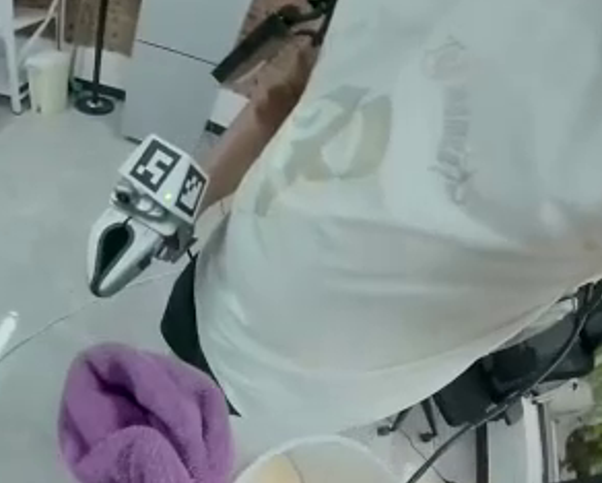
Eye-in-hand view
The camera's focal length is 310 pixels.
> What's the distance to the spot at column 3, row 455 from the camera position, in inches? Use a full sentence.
The z-distance from the camera to the spot at column 3, row 455 is 21.4 inches.
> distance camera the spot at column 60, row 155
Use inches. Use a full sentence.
Judging by eye, the spot at column 60, row 155 is 61.0 inches from the camera.
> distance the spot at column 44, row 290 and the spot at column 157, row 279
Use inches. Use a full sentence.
The spot at column 44, row 290 and the spot at column 157, row 279 sit about 21.0 inches from each other.
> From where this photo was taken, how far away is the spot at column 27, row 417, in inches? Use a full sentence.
The camera depth at the spot at column 27, row 417 is 26.7 inches.
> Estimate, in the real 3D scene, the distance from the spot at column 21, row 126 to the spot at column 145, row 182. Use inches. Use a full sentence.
The vector from the spot at column 21, row 126 to the spot at column 145, row 182 has a length of 84.4 inches.
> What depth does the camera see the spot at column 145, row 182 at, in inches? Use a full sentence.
The spot at column 145, row 182 sits 13.3 inches from the camera.
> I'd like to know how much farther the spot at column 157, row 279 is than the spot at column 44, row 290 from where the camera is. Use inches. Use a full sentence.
Behind the spot at column 44, row 290, at a greater camera distance, sits the spot at column 157, row 279, by 13.4 inches.
